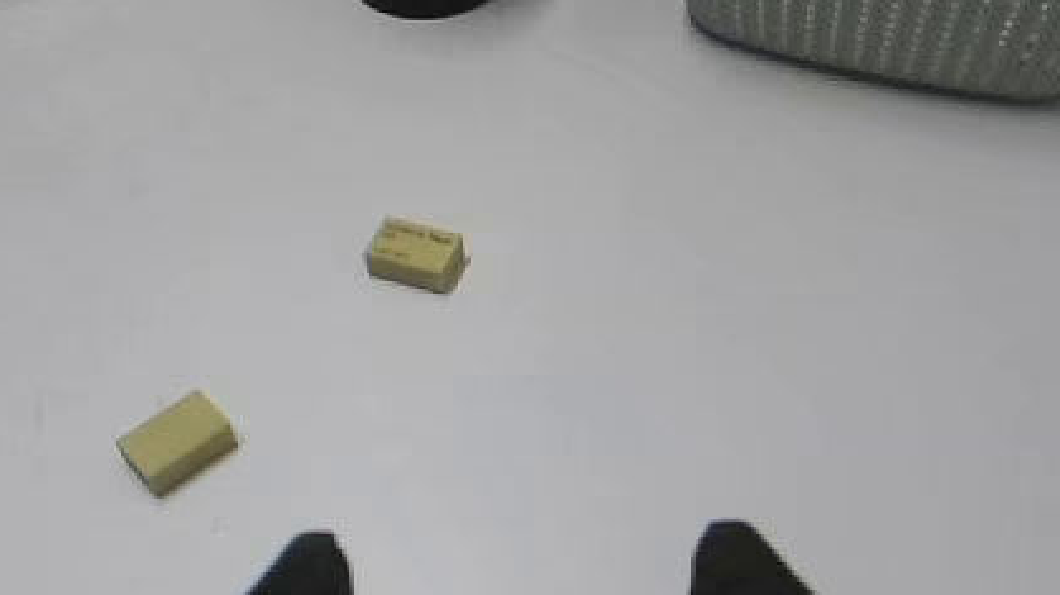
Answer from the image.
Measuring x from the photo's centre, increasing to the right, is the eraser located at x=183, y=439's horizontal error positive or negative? negative
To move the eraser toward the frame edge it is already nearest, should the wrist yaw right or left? right
